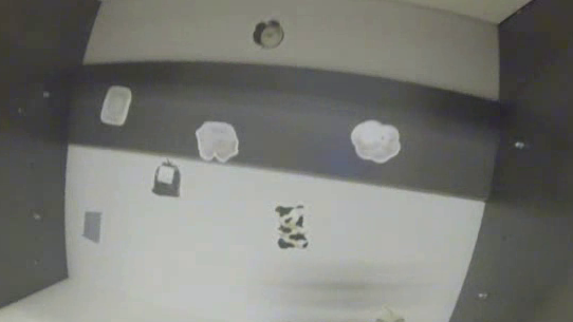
Input: Along the viewing direction, how far away is the spot at pixel (532, 10) (cm)?
Output: 22.8
Input: Need depth of the spot at pixel (37, 318) from the camera. Answer in cm.
Output: 26.3
Input: what is distance of the spot at pixel (339, 67) to the camera
Answer in cm.
Output: 33.6
Input: I need to know: is the spot at pixel (500, 291) nearer the camera than the spot at pixel (187, 281) is? Write 1 for yes and 0 for no.
Output: 1
Input: Find the distance between the spot at pixel (313, 113) and the camera. Answer in cm.
Output: 33.8
Input: How far is the spot at pixel (37, 318) away from the spot at pixel (313, 113) (cm)?
Output: 40.2
Input: I'd like the distance from the camera to the spot at pixel (41, 17). Answer in cm.
Output: 27.3
Input: how far between the spot at pixel (532, 10) and the spot at pixel (500, 291)
Answer in cm.
Output: 30.2
